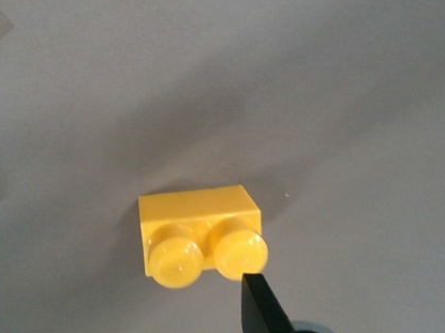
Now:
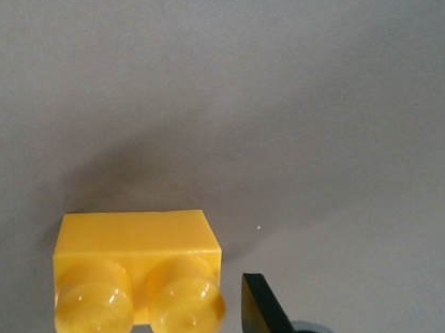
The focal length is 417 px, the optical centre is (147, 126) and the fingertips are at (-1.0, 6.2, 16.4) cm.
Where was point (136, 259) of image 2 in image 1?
[199, 222]
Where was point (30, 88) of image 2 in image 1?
[104, 103]
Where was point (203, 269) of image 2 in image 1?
[248, 225]
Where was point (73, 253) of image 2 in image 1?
[153, 221]
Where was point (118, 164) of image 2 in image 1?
[174, 154]
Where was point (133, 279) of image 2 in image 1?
[198, 235]
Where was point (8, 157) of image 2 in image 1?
[93, 157]
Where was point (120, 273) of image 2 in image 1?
[189, 232]
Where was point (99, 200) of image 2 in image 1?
[163, 183]
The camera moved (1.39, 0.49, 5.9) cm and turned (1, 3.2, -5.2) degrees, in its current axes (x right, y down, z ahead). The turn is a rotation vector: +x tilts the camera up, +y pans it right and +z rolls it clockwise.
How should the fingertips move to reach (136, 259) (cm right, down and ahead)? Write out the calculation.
In image 1: (199, 222)
Lens distortion: small
Without the rotation = (199, 222) rotated by (-1, -3.2, 5.2) degrees = (166, 232)
Disparity in x = 166 − 136 = 30 px
Pixels from centre = 166 − 147 = 19 px
Depth = (focal length × move right − pixels from centre × move ahead) / disparity = (417 × 1.39 − 19 × 5.9) / 30 = (579.63 − 112.1) / 30 = 467.53 / 30 = 15.6 cm
Right of the camera = (x − centre x) × depth / focal length = (136 − 147) × 15.6 / 417 = -0.4 cm
Down from the camera = (y − centre y) × depth / focal length = (259 − 126) × 15.6 / 417 = 5.0 cm
From the fingertips = (right, down, depth) − fingertips = (-0.4, 5.0, 15.6) − (-1.0, 6.2, 16.4) = (0.6, -1.2, -0.8) cm
Between the fingers? maybe
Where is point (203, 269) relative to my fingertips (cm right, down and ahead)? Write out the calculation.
In image 1: (248, 225)
Lens distortion: small
Without the rotation = (248, 225) rotated by (-1, -3.2, 5.2) degrees = (214, 239)
Disparity in y = 239 − 269 = -30 px
Pixels from centre = 239 − 126 = 113 px
Depth = (focal length × move down − pixels from centre × move ahead) / disparity = (417 × 0.49 − 113 × 5.9) / (-30) = (204.33 − 666.7) / (-30) = -462.37 / (-30) = 15.4 cm
Right of the camera = (x − centre x) × depth / focal length = (203 − 147) × 15.4 / 417 = 2.1 cm
Down from the camera = (y − centre y) × depth / focal length = (269 − 126) × 15.4 / 417 = 5.3 cm
From the fingertips = (right, down, depth) − fingertips = (2.1, 5.3, 15.4) − (-1.0, 6.2, 16.4) = (3.1, -0.9, -1.0) cm
Between the fingers? maybe
